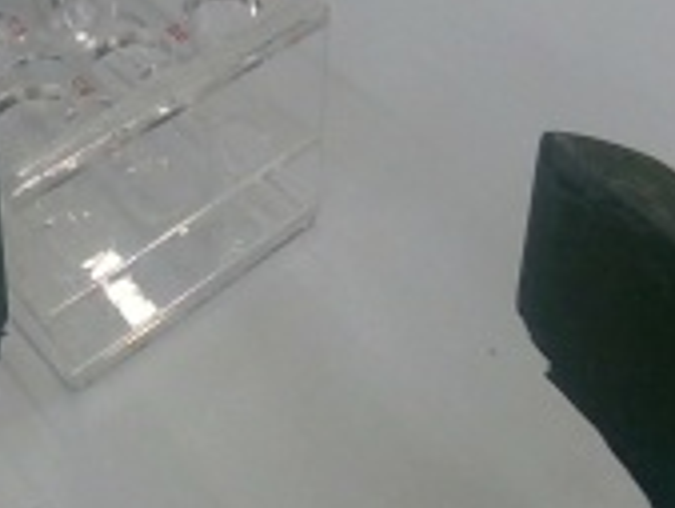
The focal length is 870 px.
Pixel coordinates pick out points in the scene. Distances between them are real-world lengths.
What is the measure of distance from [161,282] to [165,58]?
68mm

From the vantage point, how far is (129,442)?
0.645ft

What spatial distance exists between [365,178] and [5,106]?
0.362 ft

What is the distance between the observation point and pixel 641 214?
3.45 inches

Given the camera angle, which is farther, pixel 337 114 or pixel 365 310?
pixel 337 114

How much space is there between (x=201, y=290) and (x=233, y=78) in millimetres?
67

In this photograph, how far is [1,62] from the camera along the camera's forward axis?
0.171 m

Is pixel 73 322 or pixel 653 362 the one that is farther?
pixel 73 322

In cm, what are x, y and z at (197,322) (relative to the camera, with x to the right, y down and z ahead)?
(-3.5, 1.7, 21.6)

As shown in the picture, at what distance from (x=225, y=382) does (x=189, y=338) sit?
0.015 meters

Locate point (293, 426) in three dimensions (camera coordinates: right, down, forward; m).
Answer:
(-0.011, 0.039, 0.202)

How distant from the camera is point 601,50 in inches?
11.15

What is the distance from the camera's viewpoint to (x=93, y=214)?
0.638ft

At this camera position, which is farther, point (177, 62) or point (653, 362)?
point (177, 62)

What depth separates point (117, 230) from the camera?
193 millimetres

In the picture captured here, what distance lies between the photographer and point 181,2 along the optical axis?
18.1 cm

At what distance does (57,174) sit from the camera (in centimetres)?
15.1
